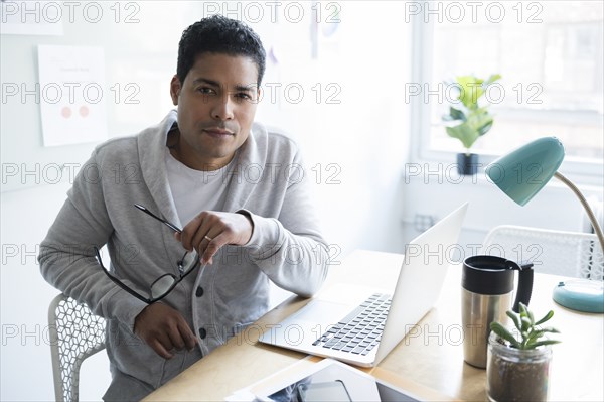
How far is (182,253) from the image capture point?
144 centimetres

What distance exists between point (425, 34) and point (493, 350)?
8.59 ft

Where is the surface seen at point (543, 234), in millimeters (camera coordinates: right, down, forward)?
(684, 94, 1812)

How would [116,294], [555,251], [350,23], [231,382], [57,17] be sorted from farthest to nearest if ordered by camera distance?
[350,23] > [555,251] > [57,17] > [116,294] > [231,382]

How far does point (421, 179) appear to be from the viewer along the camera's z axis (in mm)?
3357

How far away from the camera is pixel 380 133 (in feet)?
10.4

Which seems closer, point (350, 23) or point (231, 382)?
point (231, 382)

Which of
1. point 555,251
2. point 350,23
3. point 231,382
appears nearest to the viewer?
point 231,382

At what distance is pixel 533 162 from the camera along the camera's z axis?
115cm

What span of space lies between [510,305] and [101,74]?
47.4 inches

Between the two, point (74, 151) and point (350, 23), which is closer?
point (74, 151)

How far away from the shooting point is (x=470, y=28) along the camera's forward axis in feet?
10.7

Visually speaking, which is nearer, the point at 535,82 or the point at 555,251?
the point at 555,251

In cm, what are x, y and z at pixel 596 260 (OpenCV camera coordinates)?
(82, 17, 178)

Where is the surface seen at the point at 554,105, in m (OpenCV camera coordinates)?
(1.22, -0.46, 3.09)

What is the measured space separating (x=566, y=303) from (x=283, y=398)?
755 mm

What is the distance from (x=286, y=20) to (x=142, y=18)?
2.32 feet

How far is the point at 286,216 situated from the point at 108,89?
633 millimetres

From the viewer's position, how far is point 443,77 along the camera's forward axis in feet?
11.0

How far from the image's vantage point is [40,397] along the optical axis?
5.62 feet

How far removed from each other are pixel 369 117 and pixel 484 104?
1.97 feet

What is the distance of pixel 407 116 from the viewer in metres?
3.42

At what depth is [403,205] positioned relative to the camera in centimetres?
345
